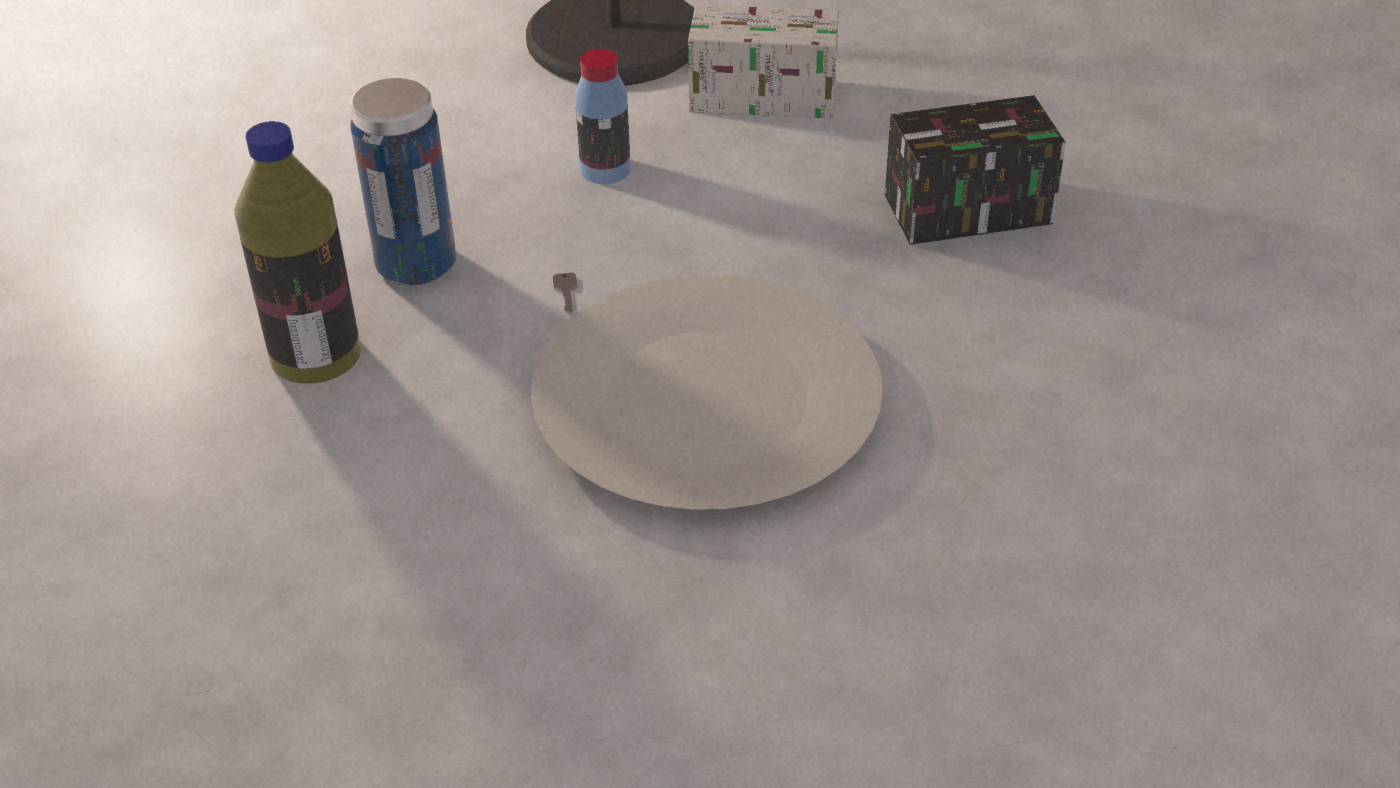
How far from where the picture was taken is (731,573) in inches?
43.74

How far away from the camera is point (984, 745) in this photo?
1008 mm

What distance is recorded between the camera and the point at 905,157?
4.400ft

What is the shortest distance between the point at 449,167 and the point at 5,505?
0.47 meters

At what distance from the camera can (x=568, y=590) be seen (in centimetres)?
110.2

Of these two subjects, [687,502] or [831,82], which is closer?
[687,502]

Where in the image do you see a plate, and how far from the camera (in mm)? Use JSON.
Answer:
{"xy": [706, 391], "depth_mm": 1236}

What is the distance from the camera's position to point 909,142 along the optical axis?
133.3cm

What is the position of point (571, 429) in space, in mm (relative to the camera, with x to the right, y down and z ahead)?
(-90, 25, 1195)

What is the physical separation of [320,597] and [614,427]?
238mm

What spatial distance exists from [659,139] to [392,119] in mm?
312

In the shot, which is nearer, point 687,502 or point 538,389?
point 687,502

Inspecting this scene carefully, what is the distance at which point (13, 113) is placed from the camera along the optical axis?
60.12 inches

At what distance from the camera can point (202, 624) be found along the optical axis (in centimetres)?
108.5

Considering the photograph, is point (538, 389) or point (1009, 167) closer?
point (538, 389)

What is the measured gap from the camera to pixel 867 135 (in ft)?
4.87

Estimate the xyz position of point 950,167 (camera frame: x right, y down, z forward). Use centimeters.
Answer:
(19.3, -17.5, 132.4)

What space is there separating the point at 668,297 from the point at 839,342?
13.8cm
